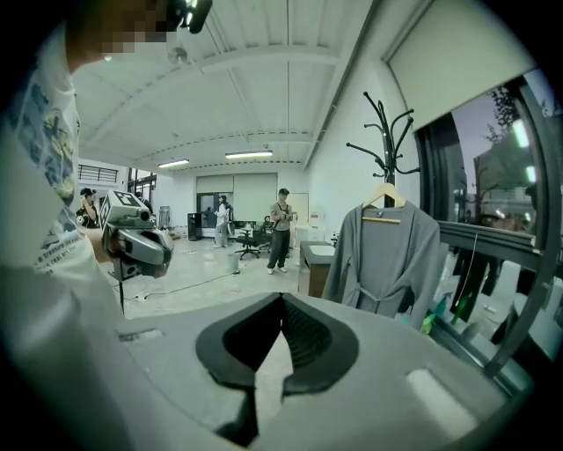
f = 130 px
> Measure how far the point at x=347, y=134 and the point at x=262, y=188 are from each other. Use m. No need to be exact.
about 3.4 m
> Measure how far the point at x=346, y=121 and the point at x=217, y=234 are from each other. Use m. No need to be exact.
about 3.8 m
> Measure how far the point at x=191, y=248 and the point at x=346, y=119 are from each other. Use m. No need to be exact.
about 4.5 m
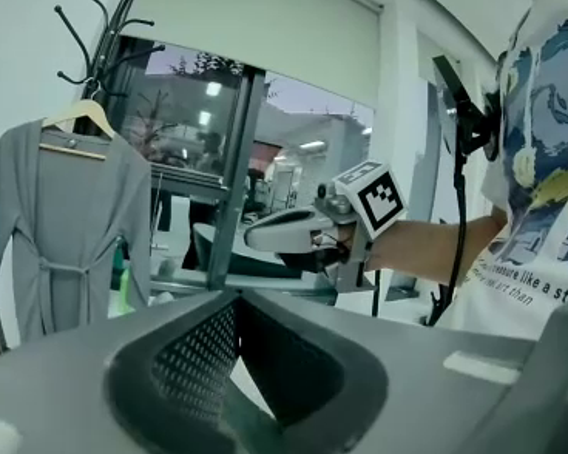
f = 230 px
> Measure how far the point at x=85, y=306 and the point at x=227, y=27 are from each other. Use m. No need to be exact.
about 1.3 m
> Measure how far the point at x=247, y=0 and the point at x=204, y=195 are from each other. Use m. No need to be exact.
about 1.1 m
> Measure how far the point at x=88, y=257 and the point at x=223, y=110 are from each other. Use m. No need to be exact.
about 0.9 m
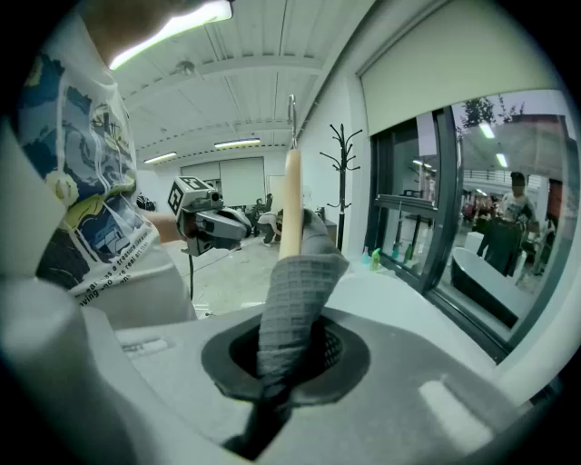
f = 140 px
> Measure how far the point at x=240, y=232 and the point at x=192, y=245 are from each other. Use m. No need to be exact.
about 0.1 m
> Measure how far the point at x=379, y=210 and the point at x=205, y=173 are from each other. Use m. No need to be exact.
about 5.3 m
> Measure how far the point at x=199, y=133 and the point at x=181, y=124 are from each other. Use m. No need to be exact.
about 0.6 m
